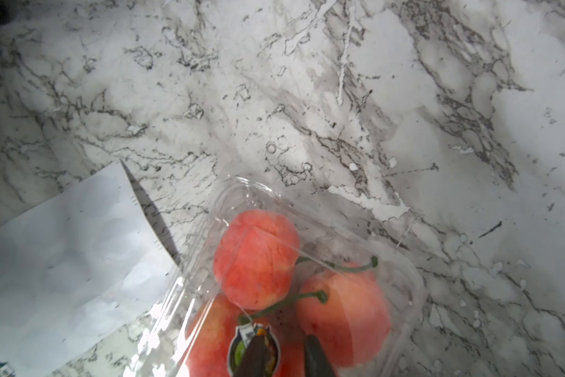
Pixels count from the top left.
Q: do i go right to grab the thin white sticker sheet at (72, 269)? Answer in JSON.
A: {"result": false}
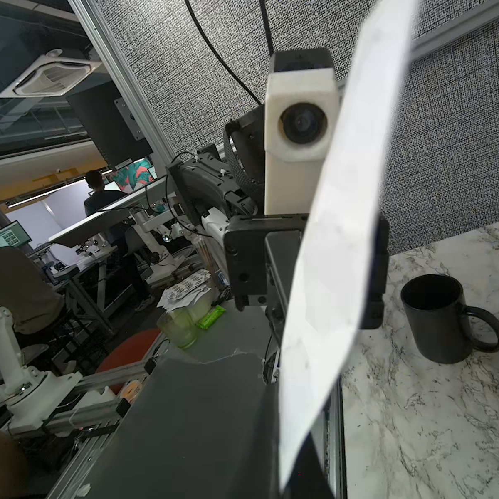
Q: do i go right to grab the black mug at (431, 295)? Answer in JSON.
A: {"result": true}
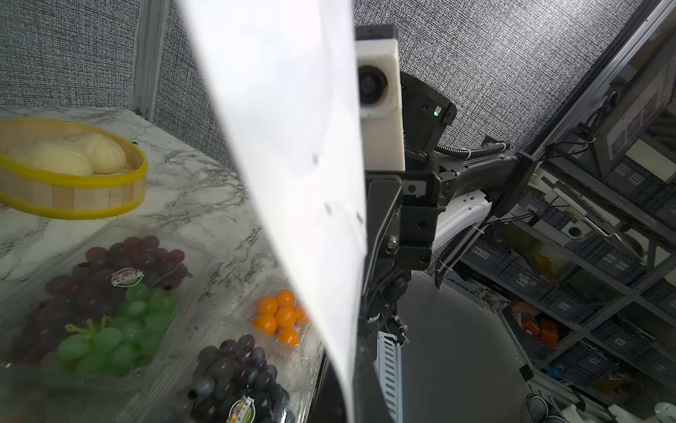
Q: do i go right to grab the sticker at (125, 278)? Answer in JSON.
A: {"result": false}
